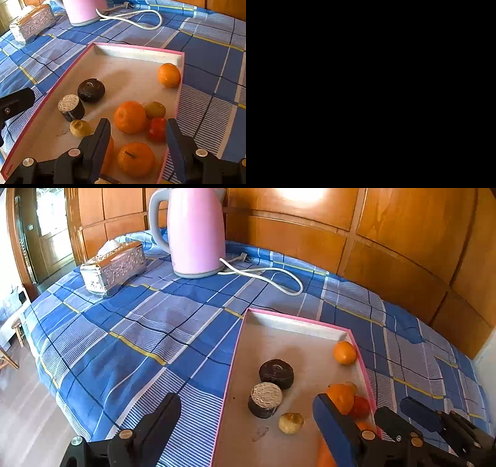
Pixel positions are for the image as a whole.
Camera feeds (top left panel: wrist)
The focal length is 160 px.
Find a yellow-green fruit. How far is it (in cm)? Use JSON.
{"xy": [154, 109], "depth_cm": 19.7}
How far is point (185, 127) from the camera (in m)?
0.199
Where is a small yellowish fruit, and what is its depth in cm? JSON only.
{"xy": [80, 128], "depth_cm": 18.2}
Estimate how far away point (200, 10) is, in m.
0.436
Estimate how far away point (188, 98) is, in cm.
23.3
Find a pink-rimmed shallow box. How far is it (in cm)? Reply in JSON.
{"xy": [141, 50], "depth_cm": 29.3}
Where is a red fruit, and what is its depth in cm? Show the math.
Position in the image: (157, 129)
Opposite edges: (156, 142), (157, 117)
Size in the image = sqrt((157 - 156)**2 + (142 - 117)**2) = 25 px
True size ~ 3.0 cm
Depth = focal length * true size / size in the image = 160 * 3.0 / 25 = 19.2 cm
